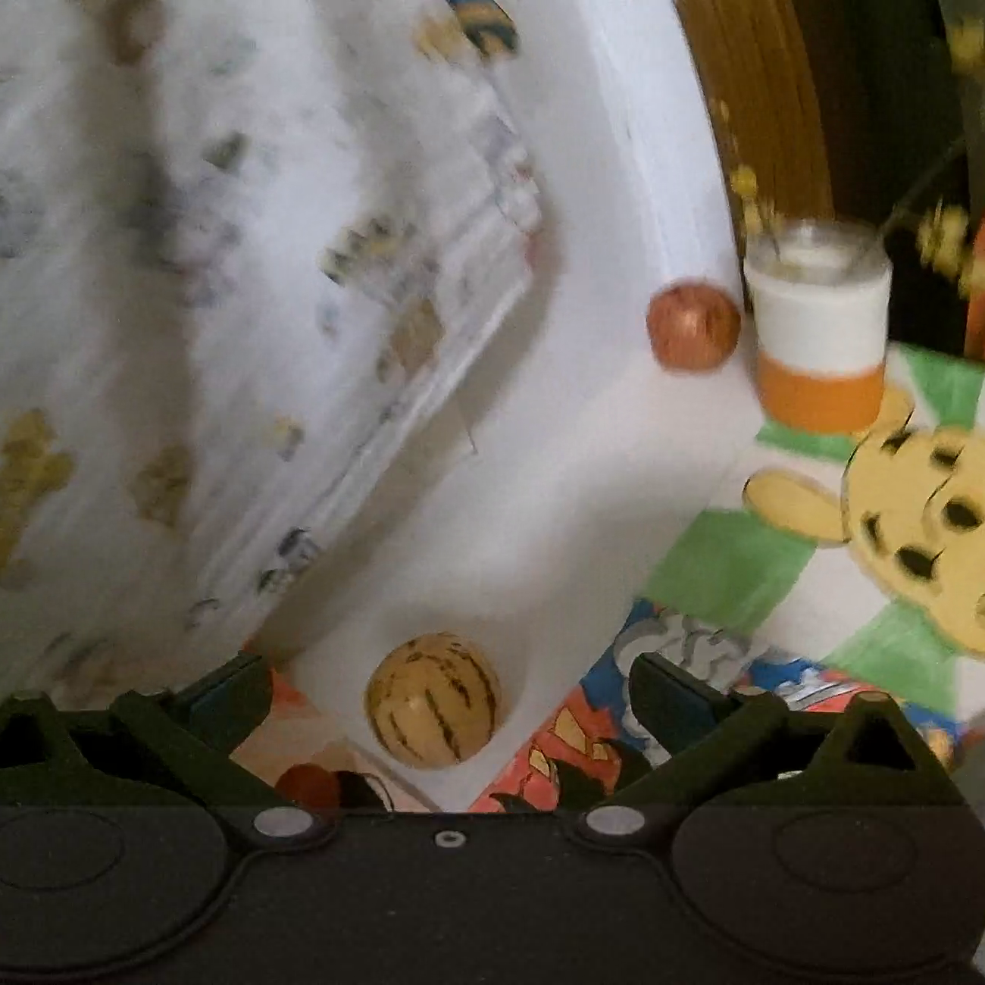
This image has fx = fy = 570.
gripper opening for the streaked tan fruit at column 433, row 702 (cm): 4.8
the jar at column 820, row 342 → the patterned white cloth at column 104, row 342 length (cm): 31.4
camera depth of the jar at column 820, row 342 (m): 0.231
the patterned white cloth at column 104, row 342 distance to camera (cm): 16.2
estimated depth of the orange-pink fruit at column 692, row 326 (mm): 322
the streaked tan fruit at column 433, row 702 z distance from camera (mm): 186
